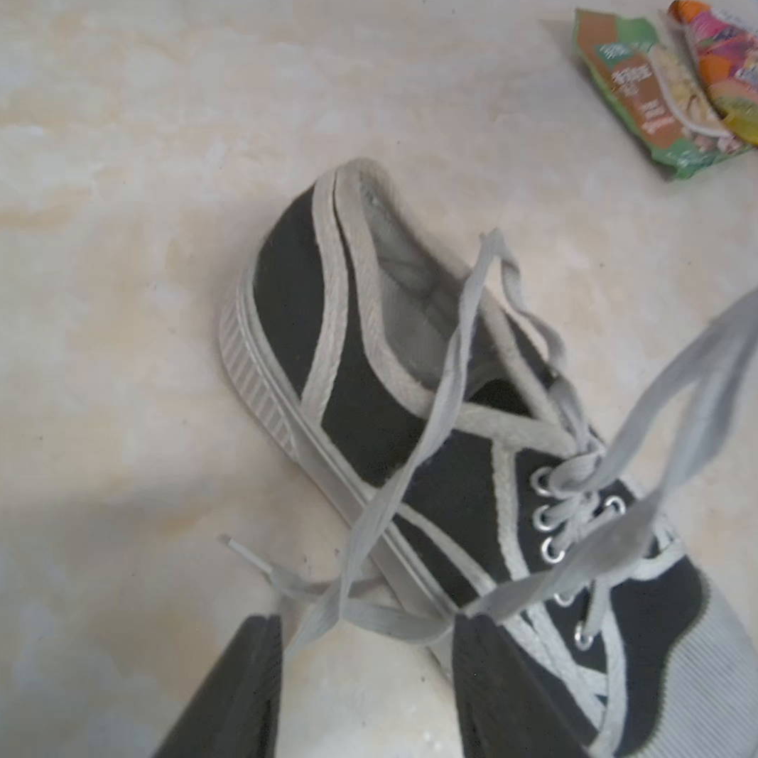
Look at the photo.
**Would a camera move just long enough to touch the shoe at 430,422 be too short to touch the green packet at 643,78?**
yes

**After a left-right flip of the picture, where would the shoe sit relative to the green packet at 643,78: right or left?**
right

**To spot the green packet at 643,78 near the beginning of an edge-to-edge sweep of the photo, should the sweep begin at the left or right edge?**
right

**If this photo were converted to a disparity image with closer points shown lighter, which would be darker, the green packet at 643,78 or the shoe?**
the green packet

**Measuring distance in pixels from the image's bottom edge, which of the shoe or the green packet at 643,78 is farther?**
the green packet

**Suppose the image is mirrored top-to-bottom; is the green packet at 643,78 then positioned higher in it than the shoe?**
no

